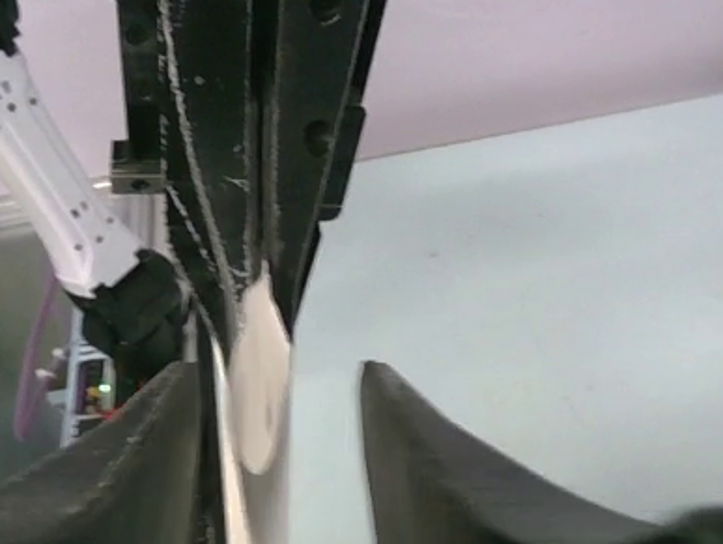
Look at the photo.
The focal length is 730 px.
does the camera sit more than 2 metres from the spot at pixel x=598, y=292 no
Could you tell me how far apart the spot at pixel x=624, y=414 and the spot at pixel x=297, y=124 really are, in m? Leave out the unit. 0.538
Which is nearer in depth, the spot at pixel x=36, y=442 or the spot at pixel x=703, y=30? spot at pixel x=36, y=442
